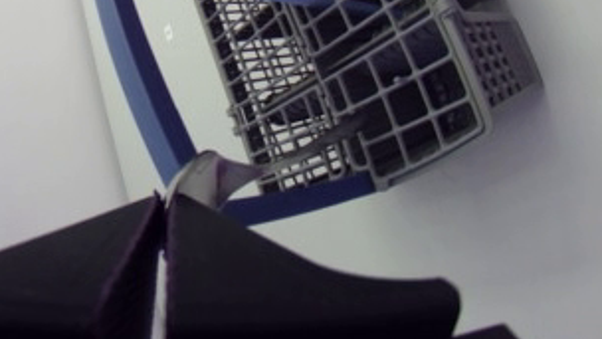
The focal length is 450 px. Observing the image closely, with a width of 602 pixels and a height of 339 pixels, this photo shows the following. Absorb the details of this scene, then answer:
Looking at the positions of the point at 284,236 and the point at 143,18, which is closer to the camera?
the point at 284,236

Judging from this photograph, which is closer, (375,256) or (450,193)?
(450,193)

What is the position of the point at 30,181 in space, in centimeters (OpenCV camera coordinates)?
(-42.4, 3.2, 62.4)

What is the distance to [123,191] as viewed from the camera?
72.8 cm

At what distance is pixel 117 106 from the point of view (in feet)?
2.207

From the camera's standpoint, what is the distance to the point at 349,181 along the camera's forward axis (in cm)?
20.8

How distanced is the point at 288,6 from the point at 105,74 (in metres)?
0.567

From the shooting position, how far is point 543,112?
25.3cm

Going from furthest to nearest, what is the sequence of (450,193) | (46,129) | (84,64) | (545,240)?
(84,64)
(46,129)
(450,193)
(545,240)

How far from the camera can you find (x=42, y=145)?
64.4 cm

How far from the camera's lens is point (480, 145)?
0.289 metres

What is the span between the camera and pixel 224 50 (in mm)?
265

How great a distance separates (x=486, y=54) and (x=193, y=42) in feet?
1.246

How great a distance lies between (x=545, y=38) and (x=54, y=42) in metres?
0.743

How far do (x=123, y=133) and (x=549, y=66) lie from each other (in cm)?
61.8

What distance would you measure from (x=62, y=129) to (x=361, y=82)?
630 millimetres

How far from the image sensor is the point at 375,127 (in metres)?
0.208

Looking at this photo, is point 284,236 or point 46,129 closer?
point 284,236

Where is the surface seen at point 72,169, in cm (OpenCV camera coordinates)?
(-37.4, 0.9, 67.5)

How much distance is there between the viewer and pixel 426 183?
0.326 meters

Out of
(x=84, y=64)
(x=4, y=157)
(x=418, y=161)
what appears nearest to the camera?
(x=418, y=161)

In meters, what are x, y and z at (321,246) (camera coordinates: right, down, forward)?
(0.021, 0.072, 0.418)

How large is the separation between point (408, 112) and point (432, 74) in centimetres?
2.1
